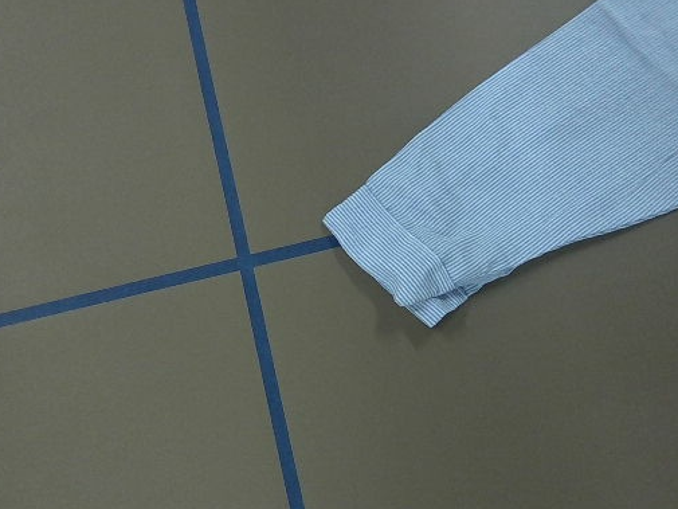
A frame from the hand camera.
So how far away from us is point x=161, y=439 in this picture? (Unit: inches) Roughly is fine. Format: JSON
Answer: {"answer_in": 18}
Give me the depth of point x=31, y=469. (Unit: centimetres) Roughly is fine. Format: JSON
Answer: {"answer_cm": 44}
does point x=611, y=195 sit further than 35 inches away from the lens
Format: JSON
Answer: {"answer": false}
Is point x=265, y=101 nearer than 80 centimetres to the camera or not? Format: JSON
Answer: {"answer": true}
